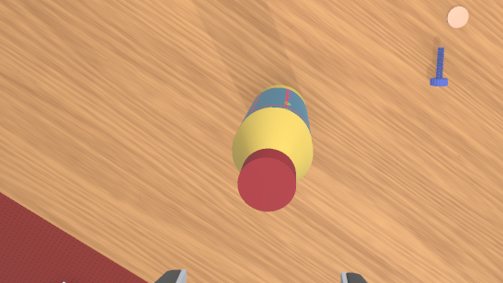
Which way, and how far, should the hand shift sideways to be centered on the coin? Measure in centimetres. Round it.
My estimate is 15 centimetres to the right.
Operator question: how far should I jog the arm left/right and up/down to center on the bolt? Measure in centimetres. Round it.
Move the gripper 14 centimetres to the right and 4 centimetres up.
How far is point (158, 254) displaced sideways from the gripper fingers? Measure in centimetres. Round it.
It's 13 centimetres to the left.
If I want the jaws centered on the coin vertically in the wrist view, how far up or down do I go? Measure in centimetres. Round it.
Just 9 centimetres up.
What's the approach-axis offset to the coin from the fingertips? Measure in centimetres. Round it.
That'd be 21 centimetres.
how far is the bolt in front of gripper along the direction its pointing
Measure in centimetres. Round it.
About 20 centimetres, forward only.
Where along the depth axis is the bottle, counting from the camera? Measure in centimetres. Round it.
I'd estimate 19 centimetres.
